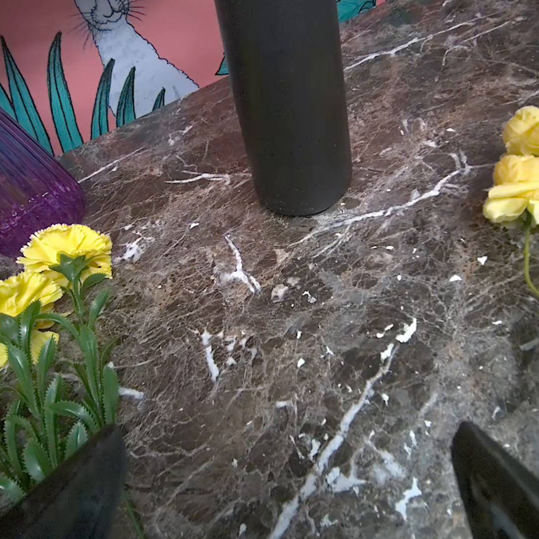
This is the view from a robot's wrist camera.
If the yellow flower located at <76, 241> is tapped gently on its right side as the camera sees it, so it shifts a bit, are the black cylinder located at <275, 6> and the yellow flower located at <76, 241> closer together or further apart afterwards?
further apart
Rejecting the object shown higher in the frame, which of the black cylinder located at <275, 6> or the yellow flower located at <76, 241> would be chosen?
the yellow flower
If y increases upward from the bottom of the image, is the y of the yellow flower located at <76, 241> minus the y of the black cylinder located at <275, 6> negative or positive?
negative
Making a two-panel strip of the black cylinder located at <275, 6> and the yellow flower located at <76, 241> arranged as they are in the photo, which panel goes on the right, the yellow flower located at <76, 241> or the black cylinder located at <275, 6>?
the black cylinder
